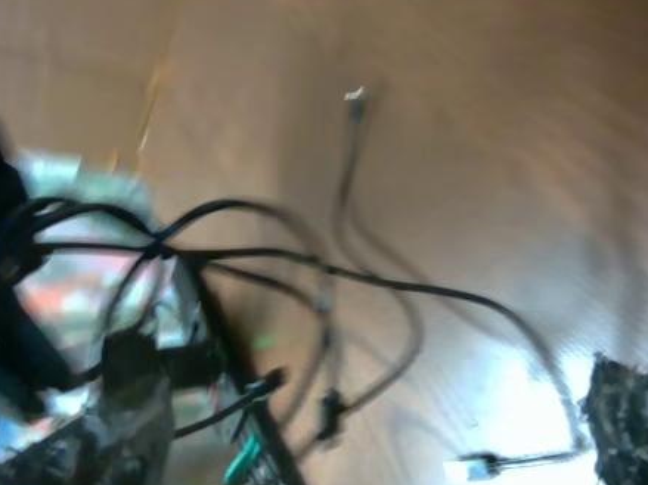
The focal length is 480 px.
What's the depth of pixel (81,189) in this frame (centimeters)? 103.0 centimeters
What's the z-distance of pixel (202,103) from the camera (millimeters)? 767 millimeters
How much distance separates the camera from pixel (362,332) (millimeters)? 441 millimeters
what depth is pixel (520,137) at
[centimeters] 31.8 centimeters
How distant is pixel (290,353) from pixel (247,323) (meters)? 0.104 meters
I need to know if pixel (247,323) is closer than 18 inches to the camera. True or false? false
